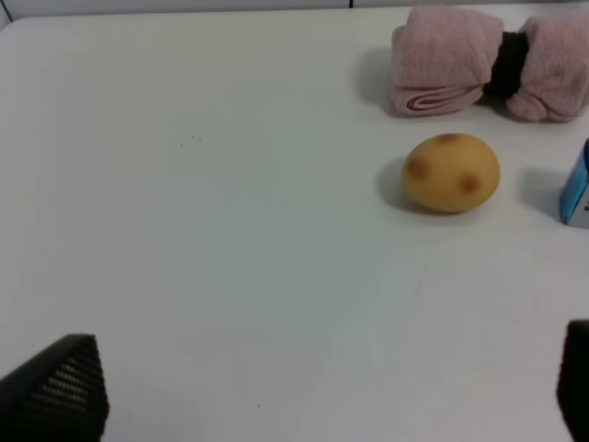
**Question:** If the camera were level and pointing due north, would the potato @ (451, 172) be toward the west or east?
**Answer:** east

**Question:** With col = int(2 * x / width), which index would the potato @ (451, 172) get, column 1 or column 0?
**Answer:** column 1

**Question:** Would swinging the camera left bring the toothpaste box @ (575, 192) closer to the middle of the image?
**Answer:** no

